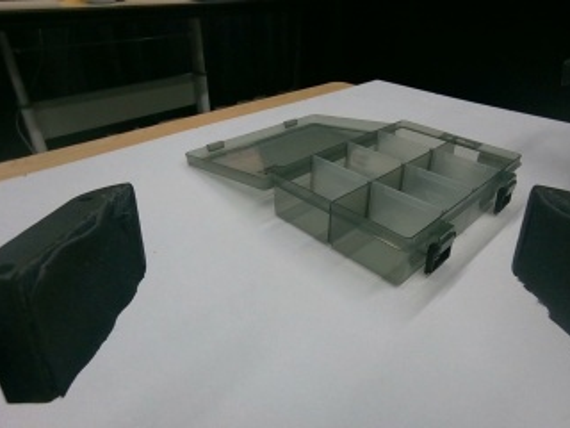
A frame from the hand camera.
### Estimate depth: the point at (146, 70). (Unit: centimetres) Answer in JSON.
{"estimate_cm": 160.4}

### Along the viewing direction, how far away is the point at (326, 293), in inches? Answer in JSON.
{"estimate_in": 10.0}

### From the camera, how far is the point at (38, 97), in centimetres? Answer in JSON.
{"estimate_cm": 147.9}

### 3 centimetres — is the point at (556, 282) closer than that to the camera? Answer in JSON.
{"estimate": false}

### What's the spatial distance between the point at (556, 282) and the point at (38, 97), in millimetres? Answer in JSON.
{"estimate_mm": 1767}

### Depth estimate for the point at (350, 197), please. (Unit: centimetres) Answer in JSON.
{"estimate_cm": 28.9}

